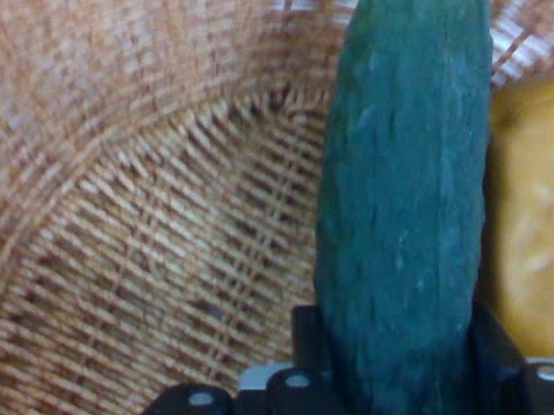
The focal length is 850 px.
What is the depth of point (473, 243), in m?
0.170
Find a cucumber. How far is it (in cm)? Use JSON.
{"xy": [401, 203], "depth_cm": 16.4}
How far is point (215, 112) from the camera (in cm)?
25.6
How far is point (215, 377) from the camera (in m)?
0.247
